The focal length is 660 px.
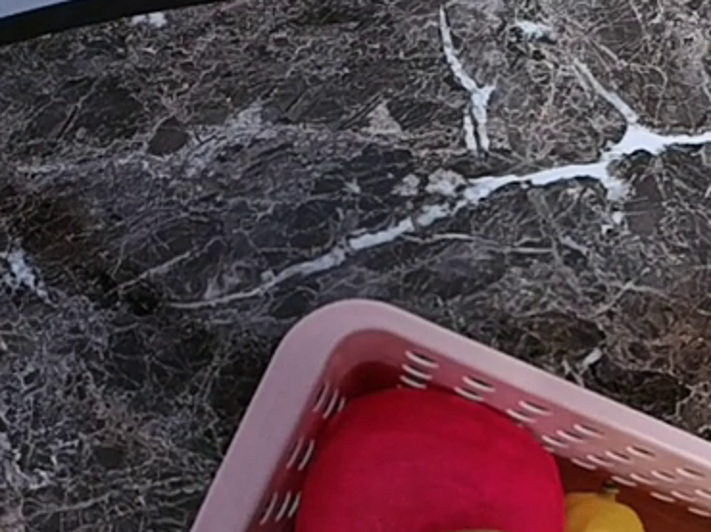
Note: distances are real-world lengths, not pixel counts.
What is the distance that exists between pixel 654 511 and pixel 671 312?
7.6 cm

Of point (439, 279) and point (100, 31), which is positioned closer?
point (439, 279)

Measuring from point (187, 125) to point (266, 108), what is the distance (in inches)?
1.28

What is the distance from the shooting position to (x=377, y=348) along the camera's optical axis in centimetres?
15.2

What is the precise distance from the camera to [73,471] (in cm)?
21.8

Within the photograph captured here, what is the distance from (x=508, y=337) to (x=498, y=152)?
0.236 feet

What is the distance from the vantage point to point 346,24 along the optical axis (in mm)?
268

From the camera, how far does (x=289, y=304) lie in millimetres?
233

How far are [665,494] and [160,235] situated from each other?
0.199 m

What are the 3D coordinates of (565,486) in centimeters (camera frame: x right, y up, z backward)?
(6.5, -6.9, -19.1)

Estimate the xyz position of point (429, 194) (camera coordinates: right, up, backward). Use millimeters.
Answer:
(27, 26, -243)

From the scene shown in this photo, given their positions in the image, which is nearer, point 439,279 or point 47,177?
point 439,279

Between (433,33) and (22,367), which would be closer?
(22,367)

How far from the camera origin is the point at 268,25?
27.0cm

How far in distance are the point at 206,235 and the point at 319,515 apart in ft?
0.419

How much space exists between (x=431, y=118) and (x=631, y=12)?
11.1 centimetres

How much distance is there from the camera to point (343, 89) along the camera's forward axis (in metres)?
0.258

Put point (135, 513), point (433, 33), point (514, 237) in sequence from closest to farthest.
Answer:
point (135, 513)
point (514, 237)
point (433, 33)

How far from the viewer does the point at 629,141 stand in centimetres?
24.7

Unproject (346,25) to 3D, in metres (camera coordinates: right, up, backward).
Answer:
(-0.005, 0.102, -0.268)

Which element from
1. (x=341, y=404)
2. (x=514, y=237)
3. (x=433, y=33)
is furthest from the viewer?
(x=433, y=33)

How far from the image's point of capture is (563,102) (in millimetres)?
253

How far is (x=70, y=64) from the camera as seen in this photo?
27.1 centimetres
